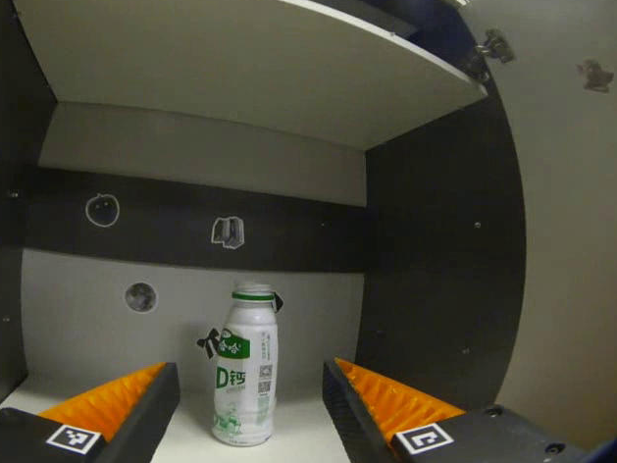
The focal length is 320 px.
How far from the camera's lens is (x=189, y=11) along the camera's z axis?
0.186m

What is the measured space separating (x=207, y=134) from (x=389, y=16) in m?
0.339

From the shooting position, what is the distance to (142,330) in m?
0.340

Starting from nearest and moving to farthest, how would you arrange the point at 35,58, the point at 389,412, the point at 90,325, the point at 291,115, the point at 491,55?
the point at 389,412 < the point at 35,58 < the point at 491,55 < the point at 90,325 < the point at 291,115

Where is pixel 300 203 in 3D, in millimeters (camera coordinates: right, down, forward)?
(-11, -45, 450)

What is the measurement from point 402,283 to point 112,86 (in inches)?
18.99

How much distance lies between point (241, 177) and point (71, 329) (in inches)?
12.91

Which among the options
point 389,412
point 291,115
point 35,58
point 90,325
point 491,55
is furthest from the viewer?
point 291,115

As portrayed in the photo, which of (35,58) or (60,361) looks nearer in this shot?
(35,58)

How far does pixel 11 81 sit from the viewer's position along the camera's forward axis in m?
0.156

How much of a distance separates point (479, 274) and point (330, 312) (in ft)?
0.775

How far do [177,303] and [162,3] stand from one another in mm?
377

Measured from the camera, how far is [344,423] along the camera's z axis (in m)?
0.112

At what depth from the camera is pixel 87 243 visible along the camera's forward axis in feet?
1.024

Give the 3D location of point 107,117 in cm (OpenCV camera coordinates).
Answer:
(-26.2, -17.4, 32.9)

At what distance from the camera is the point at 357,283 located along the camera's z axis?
49.2 centimetres

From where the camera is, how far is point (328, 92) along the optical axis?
33.6 cm

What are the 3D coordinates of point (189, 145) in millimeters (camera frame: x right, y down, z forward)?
(-155, -131, 382)

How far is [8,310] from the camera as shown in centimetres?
22.0

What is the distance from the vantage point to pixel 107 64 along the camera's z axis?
24.0 cm

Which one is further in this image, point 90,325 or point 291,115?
point 291,115

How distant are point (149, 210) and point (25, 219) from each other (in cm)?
16.8
